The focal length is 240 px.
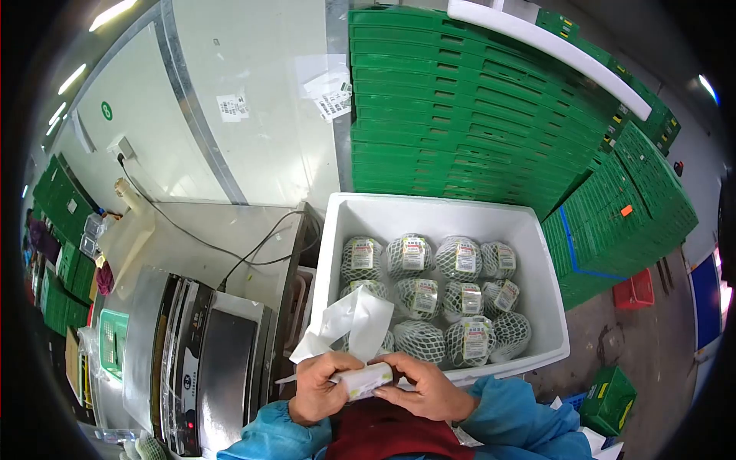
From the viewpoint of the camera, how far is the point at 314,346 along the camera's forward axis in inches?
13.13

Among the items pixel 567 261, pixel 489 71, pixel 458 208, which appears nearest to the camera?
pixel 489 71

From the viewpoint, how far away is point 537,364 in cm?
33.7

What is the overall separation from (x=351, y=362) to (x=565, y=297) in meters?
1.405

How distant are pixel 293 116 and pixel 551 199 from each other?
0.715 metres

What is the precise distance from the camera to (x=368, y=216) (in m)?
0.579

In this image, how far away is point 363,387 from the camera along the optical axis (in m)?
0.224

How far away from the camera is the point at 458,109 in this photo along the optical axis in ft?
1.295

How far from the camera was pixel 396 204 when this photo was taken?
557mm

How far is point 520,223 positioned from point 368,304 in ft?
1.603

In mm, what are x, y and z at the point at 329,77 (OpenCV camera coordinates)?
(-96, -286, 371)

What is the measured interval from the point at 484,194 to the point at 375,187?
28.8cm

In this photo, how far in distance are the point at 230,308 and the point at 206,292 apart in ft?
0.258

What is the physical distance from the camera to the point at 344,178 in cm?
61.0

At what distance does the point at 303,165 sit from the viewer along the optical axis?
23.30 inches

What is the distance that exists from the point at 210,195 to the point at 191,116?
0.376 m

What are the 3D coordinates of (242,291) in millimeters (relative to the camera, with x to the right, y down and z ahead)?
(-423, 193, 614)

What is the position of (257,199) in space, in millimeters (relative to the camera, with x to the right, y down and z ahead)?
(-421, -101, 725)

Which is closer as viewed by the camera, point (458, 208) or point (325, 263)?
point (325, 263)

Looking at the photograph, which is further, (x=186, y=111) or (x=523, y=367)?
(x=186, y=111)

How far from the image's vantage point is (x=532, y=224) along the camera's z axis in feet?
1.764

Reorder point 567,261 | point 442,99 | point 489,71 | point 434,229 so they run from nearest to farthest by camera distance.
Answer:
1. point 489,71
2. point 442,99
3. point 434,229
4. point 567,261

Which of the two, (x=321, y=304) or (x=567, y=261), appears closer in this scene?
(x=321, y=304)
